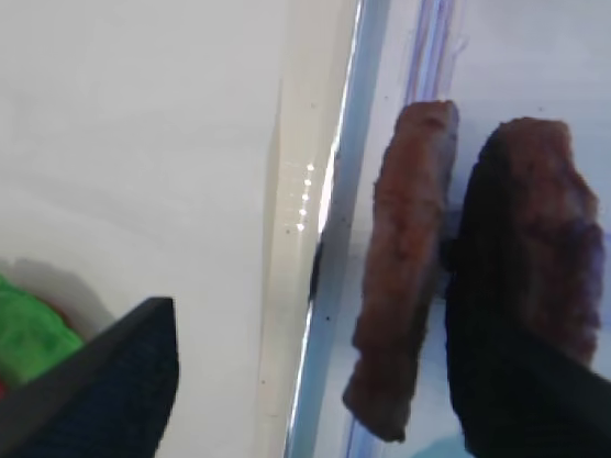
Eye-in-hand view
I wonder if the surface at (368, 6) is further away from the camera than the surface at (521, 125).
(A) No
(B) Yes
B
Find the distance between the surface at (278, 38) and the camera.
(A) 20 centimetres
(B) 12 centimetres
A
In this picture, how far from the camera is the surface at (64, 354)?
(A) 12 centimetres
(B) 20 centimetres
B
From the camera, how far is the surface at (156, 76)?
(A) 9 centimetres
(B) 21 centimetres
B
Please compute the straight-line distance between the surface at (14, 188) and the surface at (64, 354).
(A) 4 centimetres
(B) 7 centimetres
B
